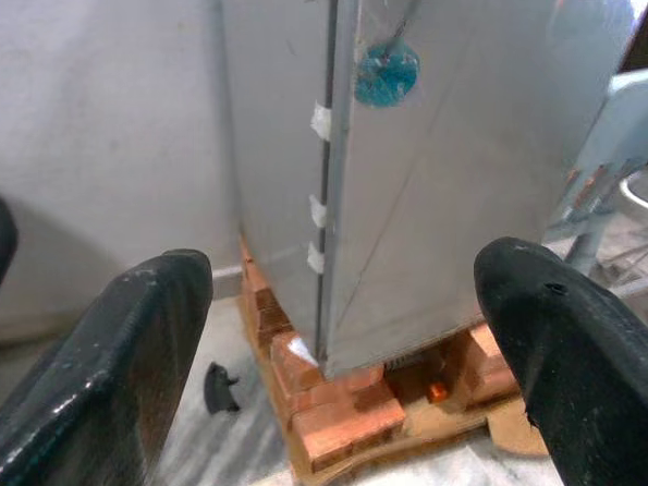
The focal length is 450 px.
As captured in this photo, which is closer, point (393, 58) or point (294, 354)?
point (393, 58)

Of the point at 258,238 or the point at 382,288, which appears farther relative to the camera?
the point at 258,238

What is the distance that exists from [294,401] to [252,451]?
0.140m

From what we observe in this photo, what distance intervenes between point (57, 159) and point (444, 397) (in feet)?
2.996

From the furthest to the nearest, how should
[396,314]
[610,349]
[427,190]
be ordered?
[396,314] > [427,190] > [610,349]

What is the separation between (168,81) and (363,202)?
53.5 centimetres

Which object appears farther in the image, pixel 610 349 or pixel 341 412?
pixel 341 412

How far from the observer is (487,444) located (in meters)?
0.911

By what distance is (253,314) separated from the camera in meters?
1.028

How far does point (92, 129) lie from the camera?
83.1 cm

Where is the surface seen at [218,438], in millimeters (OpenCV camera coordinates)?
(-211, 392, 887)

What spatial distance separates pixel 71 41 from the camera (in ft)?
2.441

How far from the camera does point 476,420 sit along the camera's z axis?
86.8 centimetres

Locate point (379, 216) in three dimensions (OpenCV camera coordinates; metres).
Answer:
(0.068, -0.033, 0.550)

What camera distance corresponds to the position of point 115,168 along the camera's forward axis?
89.0 centimetres

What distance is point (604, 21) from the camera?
0.549 metres

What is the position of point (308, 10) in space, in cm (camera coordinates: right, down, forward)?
(-1.5, -22.9, 43.7)

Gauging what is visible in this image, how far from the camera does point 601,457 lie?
6.4cm

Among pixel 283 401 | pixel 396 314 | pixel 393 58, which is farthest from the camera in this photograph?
pixel 283 401

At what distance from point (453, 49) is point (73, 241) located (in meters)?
0.840

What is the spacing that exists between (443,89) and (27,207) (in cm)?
80.7

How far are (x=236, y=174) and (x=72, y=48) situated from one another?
1.171 ft

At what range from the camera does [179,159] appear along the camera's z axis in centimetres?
93.7
